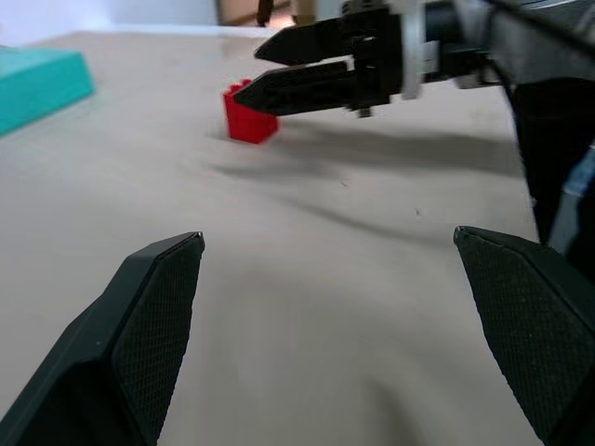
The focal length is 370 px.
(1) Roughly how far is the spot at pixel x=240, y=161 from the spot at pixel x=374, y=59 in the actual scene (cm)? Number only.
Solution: 11.5
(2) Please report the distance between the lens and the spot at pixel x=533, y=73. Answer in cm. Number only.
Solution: 19.4
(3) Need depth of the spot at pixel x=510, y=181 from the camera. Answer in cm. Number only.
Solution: 23.3
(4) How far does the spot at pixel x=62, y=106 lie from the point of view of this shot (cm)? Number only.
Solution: 37.5
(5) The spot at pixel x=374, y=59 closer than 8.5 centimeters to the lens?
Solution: no
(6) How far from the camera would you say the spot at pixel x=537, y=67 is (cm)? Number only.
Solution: 19.2
